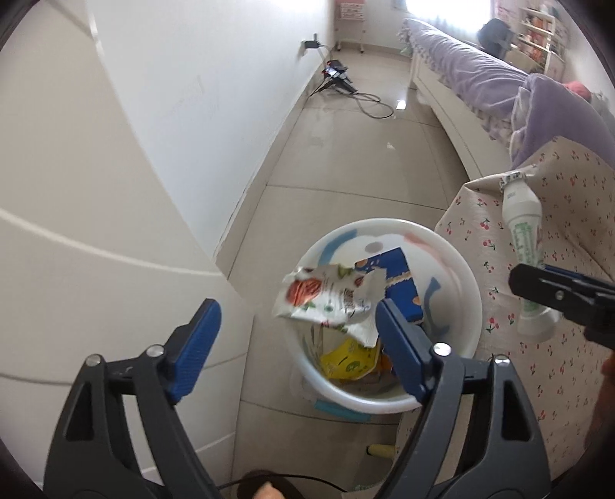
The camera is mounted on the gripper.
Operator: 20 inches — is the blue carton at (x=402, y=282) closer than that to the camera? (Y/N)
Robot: Y
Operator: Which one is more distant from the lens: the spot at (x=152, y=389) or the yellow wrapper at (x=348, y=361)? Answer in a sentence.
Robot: Comparing how far the spot at (x=152, y=389) and the yellow wrapper at (x=348, y=361) are from the camera, the farther is the yellow wrapper at (x=348, y=361).
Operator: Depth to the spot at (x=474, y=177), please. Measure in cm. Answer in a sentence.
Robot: The spot at (x=474, y=177) is at a depth of 59.3 centimeters.
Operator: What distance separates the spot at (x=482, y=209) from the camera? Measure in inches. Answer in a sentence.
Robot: The spot at (x=482, y=209) sits 8.7 inches from the camera.
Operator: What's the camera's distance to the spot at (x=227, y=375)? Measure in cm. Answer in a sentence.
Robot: The camera sees the spot at (x=227, y=375) at a depth of 33.5 centimeters.
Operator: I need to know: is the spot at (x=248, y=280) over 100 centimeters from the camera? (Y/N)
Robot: N
